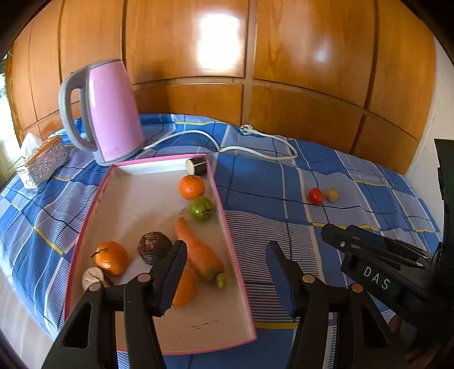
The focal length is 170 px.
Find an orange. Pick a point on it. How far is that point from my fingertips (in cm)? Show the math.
Where the fingertips would meet: at (224, 242), depth ≈ 13.1 cm
Orange: at (191, 185), depth ≈ 24.1 cm
Ahead = object depth - fingertip depth = 24.1 - 13.1 = 11.0 cm
Right of the fingertips ≈ -4.6 cm
Down from the fingertips ≈ -5.2 cm
Distance = √(ahead² + right² + down²) = √(11.0² + (-4.6)² + (-5.2)²) = 13.0 cm
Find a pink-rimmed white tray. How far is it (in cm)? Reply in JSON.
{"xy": [138, 199], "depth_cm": 25.2}
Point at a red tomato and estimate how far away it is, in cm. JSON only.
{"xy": [315, 196], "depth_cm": 26.9}
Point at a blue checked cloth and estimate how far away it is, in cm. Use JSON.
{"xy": [264, 195], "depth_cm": 28.4}
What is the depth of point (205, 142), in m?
0.416
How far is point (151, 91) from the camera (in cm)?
42.2
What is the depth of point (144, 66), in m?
0.365
